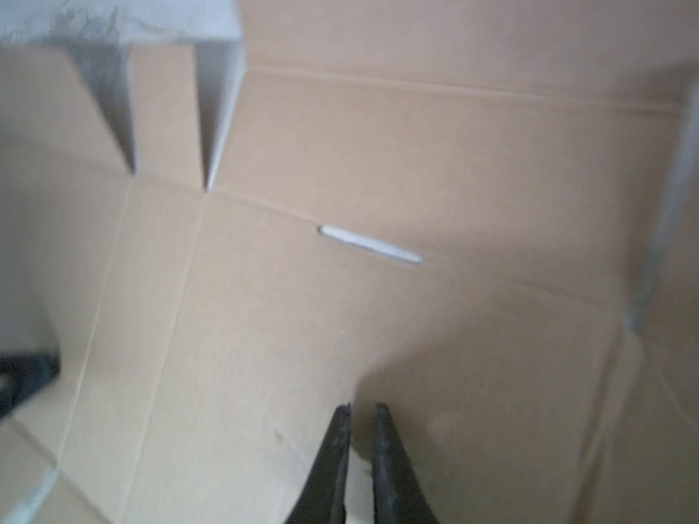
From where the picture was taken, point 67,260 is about 163 mm away.
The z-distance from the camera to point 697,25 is 73 mm.
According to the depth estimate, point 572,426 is 78 mm from the camera.
